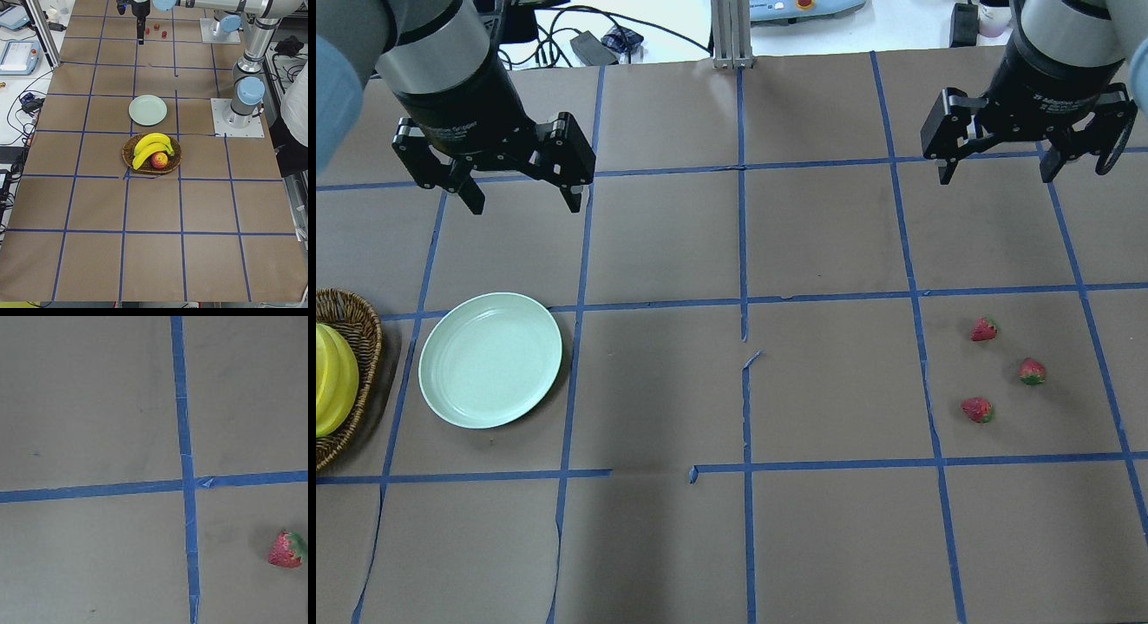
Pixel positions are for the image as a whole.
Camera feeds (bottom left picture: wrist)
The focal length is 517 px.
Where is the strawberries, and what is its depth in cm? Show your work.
Pixel: (287, 551)
Endpoints: (284, 567), (293, 532)
Size in the image = sqrt((293 - 284)^2 + (567 - 532)^2) = 36 px
Physical size: about 3.2 cm
Depth = focal length * physical size / size in the image = 517 * 3.2 / 36 = 46.0 cm
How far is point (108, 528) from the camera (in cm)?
46.1
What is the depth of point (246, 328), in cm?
44.5
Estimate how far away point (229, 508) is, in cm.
46.2
